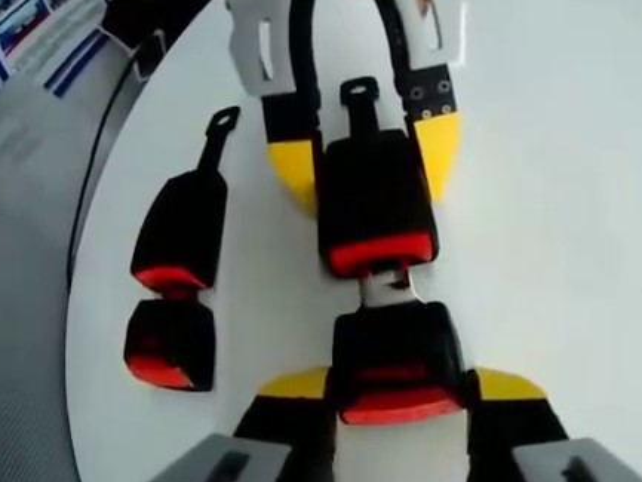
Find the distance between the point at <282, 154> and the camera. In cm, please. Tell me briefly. From the viewpoint of this photo, the point at <282, 154> is 14.1 cm away.
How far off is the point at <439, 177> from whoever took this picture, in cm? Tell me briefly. Looking through the camera, the point at <439, 177> is about 14.0 cm away.
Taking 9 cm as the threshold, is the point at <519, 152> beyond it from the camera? yes
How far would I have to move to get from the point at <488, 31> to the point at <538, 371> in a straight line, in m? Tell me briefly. The point at <538, 371> lies at a distance from the point at <488, 31> of about 0.294 m.
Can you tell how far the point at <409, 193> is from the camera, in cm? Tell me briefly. From the lens, the point at <409, 193> is about 13.0 cm away.
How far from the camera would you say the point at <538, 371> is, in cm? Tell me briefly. The z-distance from the camera to the point at <538, 371> is 10.5 cm.
